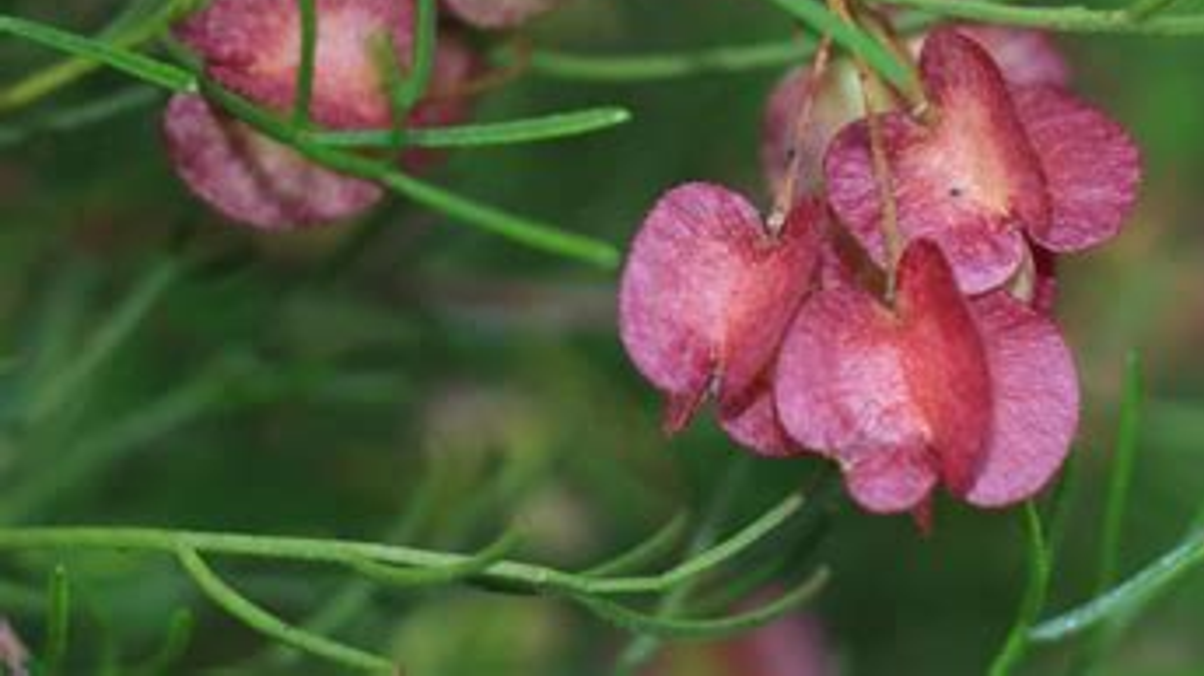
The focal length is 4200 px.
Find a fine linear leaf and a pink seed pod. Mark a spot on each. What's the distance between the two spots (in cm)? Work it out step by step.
Fine linear leaf: at (477, 131), depth ≈ 20.6 cm
Pink seed pod: at (985, 169), depth ≈ 20.7 cm
Offset in the image plane ≈ 2.5 cm
Depth offset = 20.7 - 20.6 = 0.1 cm
Straight-line distance = √(offset in the image plane² + depth offset²) = √(2.5² + 0.1²) = 2.5 cm
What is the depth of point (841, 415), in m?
0.21
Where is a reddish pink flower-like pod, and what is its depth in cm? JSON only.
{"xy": [271, 82], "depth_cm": 22.2}
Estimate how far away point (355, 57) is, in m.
0.22
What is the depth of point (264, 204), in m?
0.23
